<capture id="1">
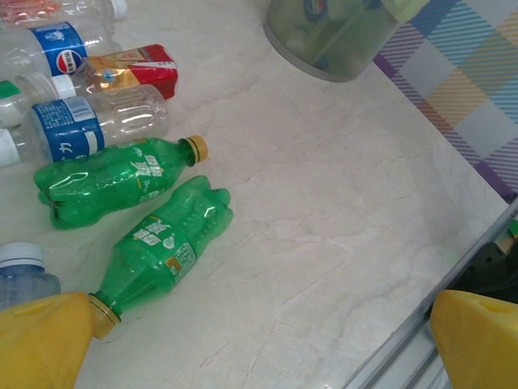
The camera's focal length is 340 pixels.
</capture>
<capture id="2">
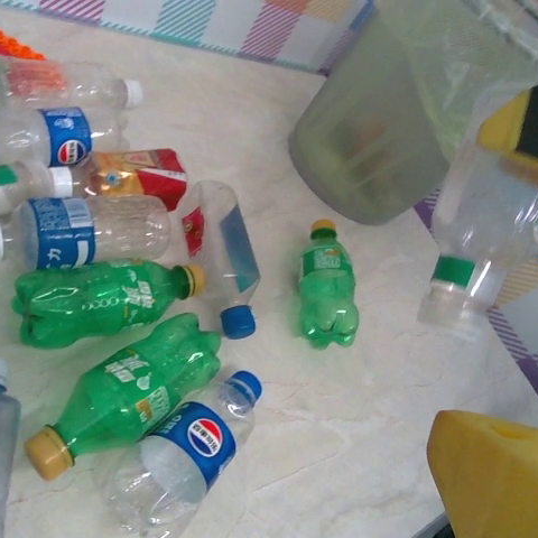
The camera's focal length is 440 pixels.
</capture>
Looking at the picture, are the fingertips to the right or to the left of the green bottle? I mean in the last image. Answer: Right
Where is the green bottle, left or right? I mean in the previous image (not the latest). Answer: Left
